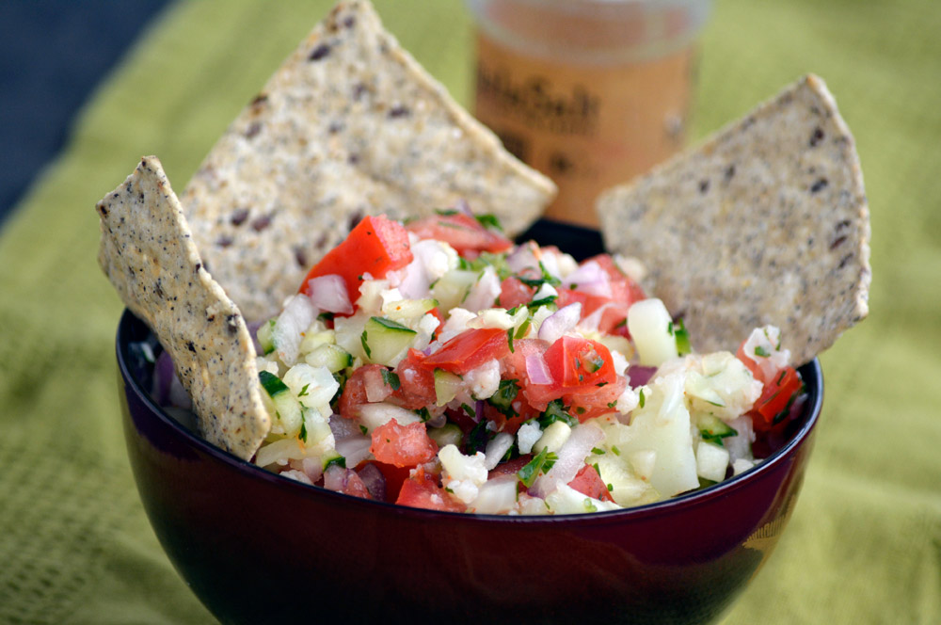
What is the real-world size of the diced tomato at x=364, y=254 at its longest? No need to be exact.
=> 1 inch
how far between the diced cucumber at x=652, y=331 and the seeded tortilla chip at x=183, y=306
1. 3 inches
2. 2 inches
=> 1. 3 inches
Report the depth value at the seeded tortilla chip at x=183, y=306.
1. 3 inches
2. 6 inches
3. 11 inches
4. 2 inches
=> 3. 11 inches
